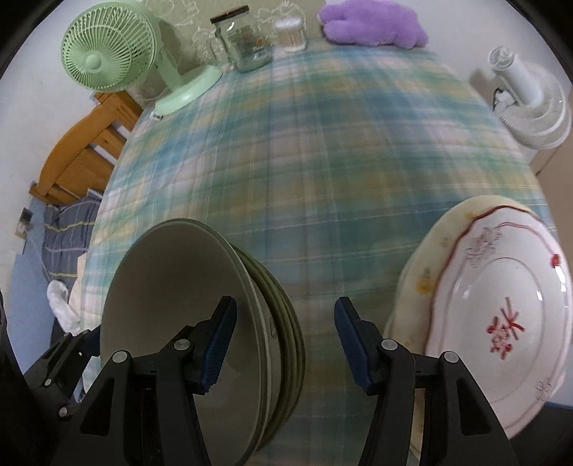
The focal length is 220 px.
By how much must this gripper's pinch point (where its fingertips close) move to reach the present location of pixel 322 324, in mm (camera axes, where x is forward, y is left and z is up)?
(29, -28, -24)

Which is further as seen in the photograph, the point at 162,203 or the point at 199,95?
the point at 199,95

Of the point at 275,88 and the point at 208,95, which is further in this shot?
the point at 208,95

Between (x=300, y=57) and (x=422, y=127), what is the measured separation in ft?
0.90

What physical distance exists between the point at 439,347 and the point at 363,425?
0.09 m

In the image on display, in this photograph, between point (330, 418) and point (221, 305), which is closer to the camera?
point (221, 305)

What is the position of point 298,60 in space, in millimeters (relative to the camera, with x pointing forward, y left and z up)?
(299, -26, 339)

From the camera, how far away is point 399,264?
15.7 centimetres

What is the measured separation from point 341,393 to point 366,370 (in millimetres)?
97

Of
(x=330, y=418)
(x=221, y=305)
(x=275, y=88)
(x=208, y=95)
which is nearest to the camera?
(x=221, y=305)

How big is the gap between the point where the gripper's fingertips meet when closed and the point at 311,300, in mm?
43

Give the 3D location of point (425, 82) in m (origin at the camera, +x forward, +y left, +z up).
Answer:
(0.215, -0.216, 0.249)

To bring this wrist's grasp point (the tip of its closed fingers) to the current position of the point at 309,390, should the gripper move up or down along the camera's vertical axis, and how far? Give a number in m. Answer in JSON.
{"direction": "down", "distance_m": 0.075}

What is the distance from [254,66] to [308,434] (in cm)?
52.4

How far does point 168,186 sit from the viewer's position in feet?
0.84

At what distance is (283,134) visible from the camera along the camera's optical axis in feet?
0.76

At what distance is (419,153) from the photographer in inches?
7.17

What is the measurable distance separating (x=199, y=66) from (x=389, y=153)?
0.51 meters

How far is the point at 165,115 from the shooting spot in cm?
34.8

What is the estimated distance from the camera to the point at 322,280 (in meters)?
0.17

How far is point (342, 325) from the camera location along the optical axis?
0.10m

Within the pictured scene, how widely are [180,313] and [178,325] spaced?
0.01 m

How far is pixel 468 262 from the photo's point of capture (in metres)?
0.10

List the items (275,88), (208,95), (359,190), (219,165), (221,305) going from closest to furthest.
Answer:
(221,305)
(359,190)
(219,165)
(275,88)
(208,95)

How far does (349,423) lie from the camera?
125 mm

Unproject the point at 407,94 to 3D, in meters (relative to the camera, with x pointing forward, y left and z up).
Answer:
(0.214, -0.167, 0.206)

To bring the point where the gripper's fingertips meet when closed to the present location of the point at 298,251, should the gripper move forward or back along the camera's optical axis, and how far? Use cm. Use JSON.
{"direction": "forward", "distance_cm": 5.3}
